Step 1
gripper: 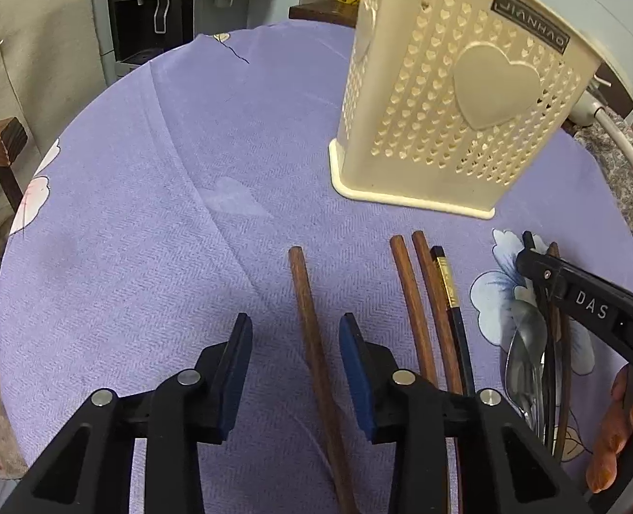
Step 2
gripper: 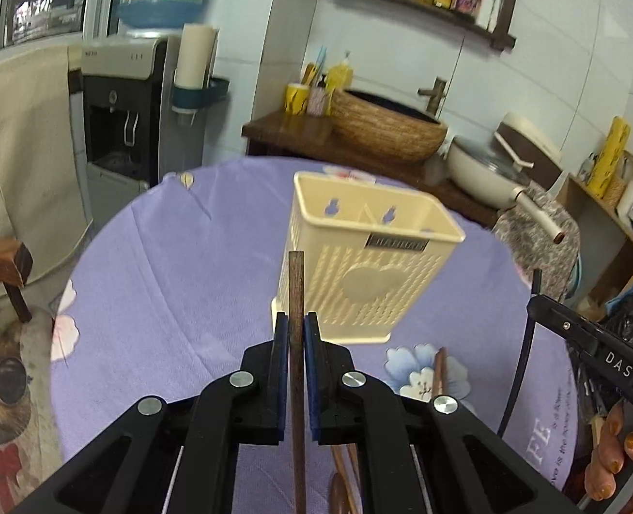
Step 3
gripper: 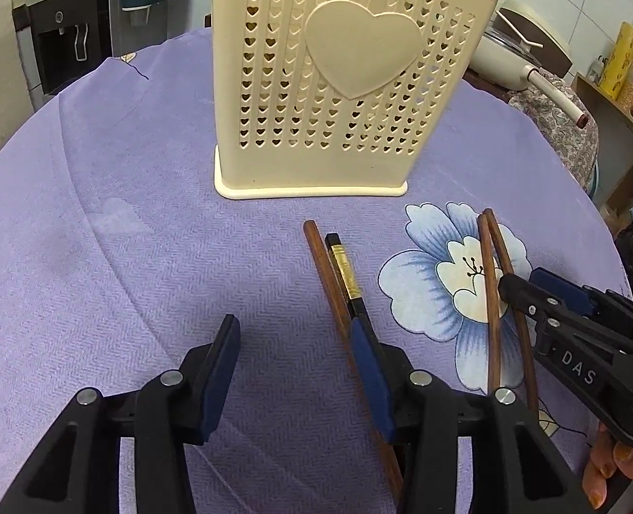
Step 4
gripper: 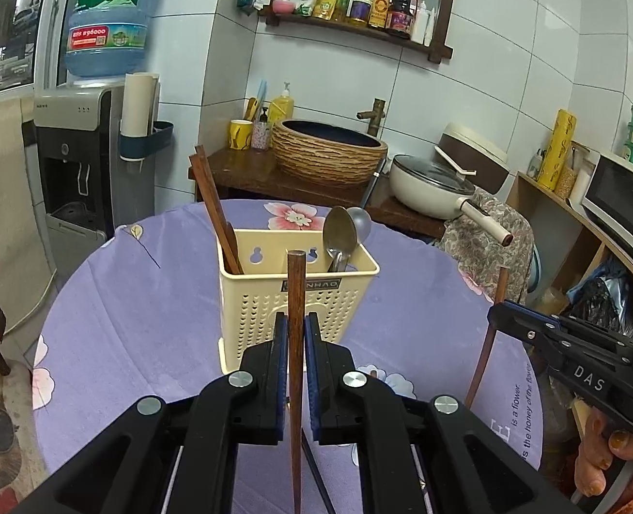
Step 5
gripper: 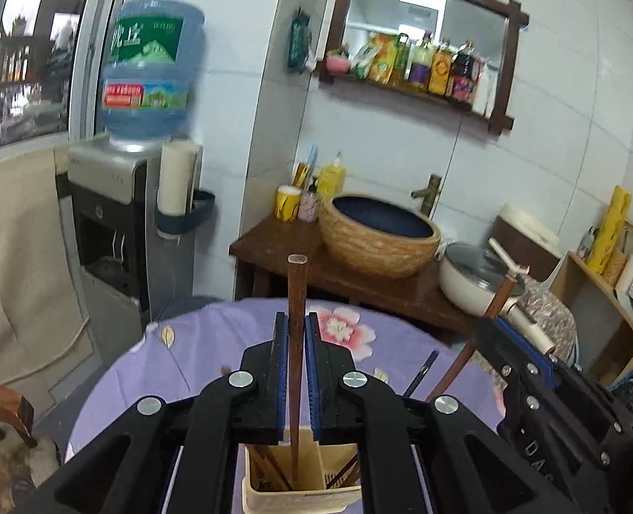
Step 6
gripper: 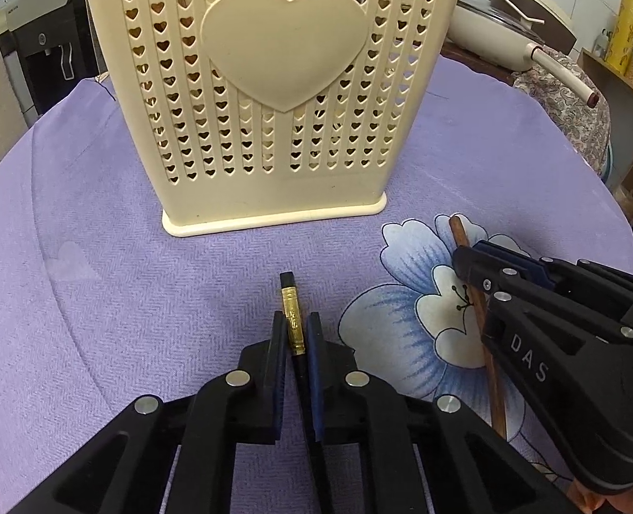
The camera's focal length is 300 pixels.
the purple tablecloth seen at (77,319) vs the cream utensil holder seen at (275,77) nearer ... the cream utensil holder
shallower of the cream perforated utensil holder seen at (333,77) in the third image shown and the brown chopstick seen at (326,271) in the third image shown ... the cream perforated utensil holder
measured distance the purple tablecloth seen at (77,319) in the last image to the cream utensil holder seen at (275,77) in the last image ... 14.7 cm
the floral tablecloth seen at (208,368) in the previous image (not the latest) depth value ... 44.5 cm
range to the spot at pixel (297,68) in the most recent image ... 9.1 cm
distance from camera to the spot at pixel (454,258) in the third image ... 17.9 cm
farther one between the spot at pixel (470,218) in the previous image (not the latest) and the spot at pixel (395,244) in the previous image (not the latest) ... the spot at pixel (470,218) in the previous image (not the latest)
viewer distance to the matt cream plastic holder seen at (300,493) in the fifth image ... 18.9 cm
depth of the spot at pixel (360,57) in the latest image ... 9.2 cm
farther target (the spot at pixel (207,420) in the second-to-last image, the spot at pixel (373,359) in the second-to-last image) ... the spot at pixel (373,359) in the second-to-last image
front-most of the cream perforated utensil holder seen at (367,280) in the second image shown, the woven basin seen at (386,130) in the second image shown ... the cream perforated utensil holder
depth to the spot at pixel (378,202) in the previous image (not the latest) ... 104.4 cm
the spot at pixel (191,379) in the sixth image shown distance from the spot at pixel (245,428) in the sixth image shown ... 5.7 cm
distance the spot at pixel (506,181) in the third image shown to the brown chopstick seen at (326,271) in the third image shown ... 23.1 cm
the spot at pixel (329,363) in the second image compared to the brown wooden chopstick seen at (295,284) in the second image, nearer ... the spot at pixel (329,363) in the second image
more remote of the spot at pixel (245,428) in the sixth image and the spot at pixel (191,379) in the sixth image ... the spot at pixel (191,379) in the sixth image
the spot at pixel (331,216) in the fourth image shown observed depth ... 29.2 cm
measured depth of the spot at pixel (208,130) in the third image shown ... 20.6 cm
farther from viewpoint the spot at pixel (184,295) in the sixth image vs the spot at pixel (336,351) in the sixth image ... the spot at pixel (184,295) in the sixth image
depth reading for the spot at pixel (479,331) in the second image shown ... 36.8 cm
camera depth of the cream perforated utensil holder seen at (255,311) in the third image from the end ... 25.1 cm
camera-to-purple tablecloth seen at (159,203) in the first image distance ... 15.9 cm
